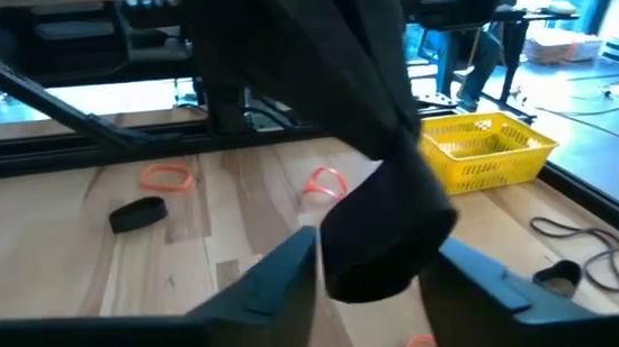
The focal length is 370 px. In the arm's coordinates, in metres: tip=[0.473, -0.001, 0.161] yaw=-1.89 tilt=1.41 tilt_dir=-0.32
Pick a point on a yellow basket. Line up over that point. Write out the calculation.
Yellow basket: at (476, 164)
Spot straight below the gripper: (372, 239)
Error right in the image ~ 0.148 m
Error up in the image ~ 0.276 m
Image right, in the arm's axes = (cos(yaw), sin(yaw)) = (cos(-1.89), sin(-1.89)) = (-0.314, -0.949)
Image up, in the arm's axes = (-sin(yaw), cos(yaw)) = (0.949, -0.314)
Move = error right * image right + error up * image up = 0.148 * (-0.314, -0.949) + 0.276 * (0.949, -0.314) = (0.215, -0.227) m
New position = tip + move = (0.473, -0.001) + (0.215, -0.227) = (0.688, -0.228) m
Distance to move = sqrt(0.215**2 + (-0.227)**2) = 0.313 m
Lined up to begin with (within 0.02 m)? 0.313 >= 0.02, so no
